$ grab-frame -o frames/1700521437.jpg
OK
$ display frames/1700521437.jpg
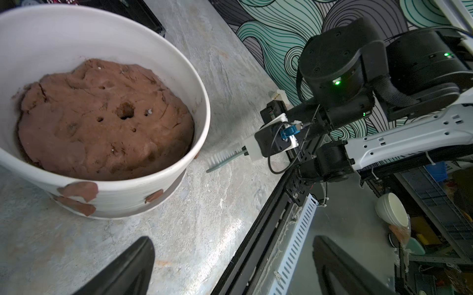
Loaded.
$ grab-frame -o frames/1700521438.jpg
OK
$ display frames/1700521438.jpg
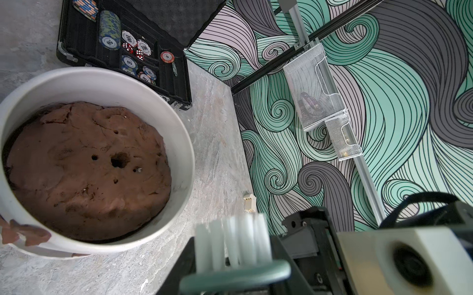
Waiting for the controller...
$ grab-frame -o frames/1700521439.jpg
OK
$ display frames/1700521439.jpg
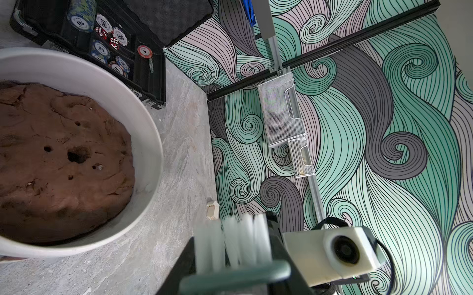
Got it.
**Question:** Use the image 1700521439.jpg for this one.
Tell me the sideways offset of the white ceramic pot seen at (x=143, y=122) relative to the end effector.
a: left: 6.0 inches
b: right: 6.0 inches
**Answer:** a

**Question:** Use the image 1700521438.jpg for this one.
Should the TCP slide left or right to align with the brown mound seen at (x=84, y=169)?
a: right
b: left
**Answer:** b

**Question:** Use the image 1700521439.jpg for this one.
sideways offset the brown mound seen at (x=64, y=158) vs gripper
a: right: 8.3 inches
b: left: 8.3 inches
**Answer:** b

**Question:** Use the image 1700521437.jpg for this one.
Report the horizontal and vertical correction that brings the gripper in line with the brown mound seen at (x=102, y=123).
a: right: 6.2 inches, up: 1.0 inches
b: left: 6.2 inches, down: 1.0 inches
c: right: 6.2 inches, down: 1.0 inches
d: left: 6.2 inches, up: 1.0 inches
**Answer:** d

